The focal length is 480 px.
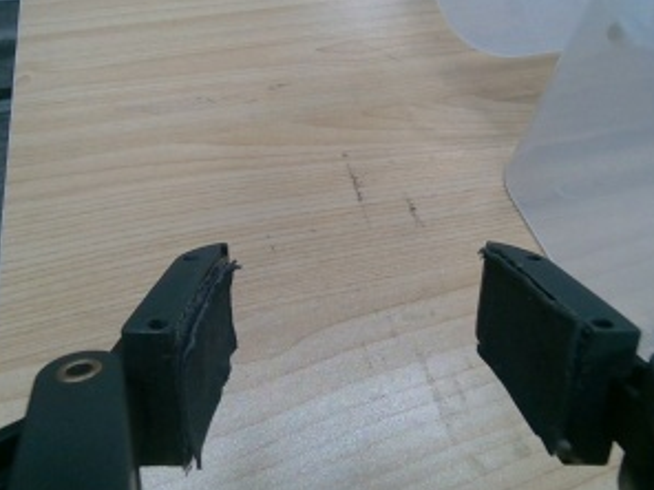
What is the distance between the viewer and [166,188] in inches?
8.24

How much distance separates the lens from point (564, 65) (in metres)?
0.18

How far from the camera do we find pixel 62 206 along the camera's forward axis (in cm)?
20.0

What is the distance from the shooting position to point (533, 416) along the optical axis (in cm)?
8.7

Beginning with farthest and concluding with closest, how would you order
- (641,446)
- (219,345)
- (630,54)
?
1. (630,54)
2. (219,345)
3. (641,446)

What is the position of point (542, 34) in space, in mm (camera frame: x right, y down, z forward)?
(115, -112, 260)

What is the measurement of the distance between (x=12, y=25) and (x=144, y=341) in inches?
58.45

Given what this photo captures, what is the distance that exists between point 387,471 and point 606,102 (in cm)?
14.1

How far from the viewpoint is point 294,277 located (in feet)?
0.62

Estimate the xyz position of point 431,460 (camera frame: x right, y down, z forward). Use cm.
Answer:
(3.4, 7.0, 15.6)

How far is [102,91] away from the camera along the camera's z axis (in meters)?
0.24

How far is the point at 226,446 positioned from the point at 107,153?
0.14m

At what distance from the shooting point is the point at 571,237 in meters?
0.19

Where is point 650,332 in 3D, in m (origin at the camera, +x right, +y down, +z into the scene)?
(0.113, 0.031, 0.170)

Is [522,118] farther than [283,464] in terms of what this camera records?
Yes

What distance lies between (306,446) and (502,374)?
0.270 ft

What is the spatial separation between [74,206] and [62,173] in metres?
0.02

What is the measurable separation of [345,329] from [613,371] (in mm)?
113

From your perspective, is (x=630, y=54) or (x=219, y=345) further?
(x=630, y=54)

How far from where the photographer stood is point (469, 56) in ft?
0.92

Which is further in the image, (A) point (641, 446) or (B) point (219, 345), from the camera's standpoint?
(B) point (219, 345)

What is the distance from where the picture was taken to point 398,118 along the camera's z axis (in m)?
0.25

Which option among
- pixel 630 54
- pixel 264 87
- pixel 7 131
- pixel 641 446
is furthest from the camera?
pixel 7 131
